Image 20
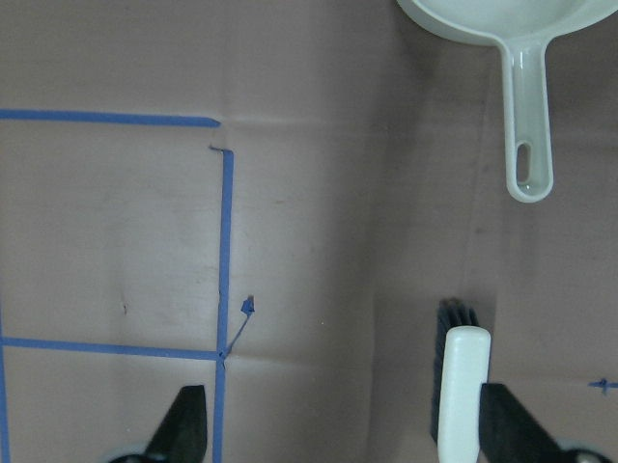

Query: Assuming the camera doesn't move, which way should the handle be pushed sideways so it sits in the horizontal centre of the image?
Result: Left.
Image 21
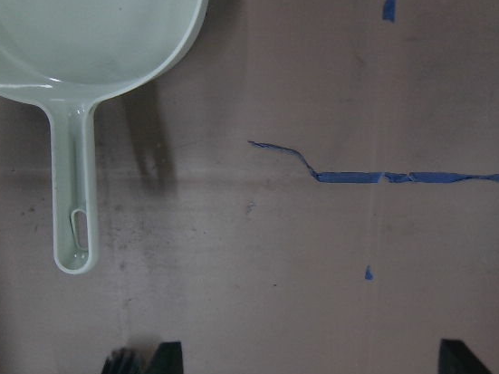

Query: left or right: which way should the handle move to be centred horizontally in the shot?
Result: Right.
